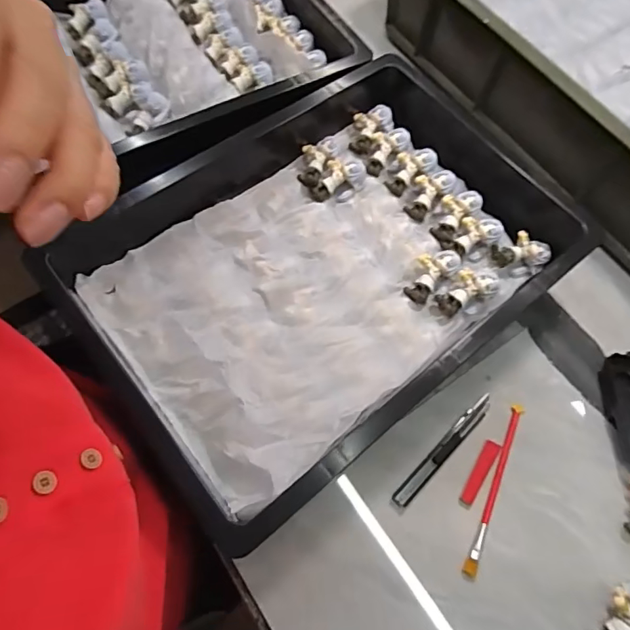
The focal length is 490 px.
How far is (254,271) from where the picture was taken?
498mm

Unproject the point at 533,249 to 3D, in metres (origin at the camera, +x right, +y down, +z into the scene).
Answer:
(0.227, -0.068, 0.507)

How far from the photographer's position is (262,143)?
54.0 cm

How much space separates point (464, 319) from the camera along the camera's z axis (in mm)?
480

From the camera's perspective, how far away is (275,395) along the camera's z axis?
433mm

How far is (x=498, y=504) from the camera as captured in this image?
451mm

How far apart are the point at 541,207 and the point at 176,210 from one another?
387mm

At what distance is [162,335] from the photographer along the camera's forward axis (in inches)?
17.79

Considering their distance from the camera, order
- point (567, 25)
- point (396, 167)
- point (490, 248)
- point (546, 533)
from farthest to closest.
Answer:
point (567, 25) → point (396, 167) → point (490, 248) → point (546, 533)

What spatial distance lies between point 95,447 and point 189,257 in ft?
0.831

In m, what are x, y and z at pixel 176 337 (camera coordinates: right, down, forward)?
(-0.127, 0.021, 0.450)

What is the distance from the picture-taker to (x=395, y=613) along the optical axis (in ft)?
1.300

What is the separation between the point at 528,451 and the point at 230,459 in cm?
28.4

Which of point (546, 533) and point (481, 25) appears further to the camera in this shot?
point (481, 25)

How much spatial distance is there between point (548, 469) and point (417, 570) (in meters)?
0.160

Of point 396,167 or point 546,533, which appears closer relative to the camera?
point 546,533

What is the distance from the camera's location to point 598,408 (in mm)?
493

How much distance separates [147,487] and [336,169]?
14.61 inches

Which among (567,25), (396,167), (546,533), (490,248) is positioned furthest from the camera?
(567,25)

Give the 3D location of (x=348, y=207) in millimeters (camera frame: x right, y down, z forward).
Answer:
(37, -121, 546)

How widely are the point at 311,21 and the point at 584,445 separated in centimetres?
61.1

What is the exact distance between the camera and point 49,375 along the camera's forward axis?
0.286m

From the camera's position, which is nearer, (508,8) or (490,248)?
(490,248)
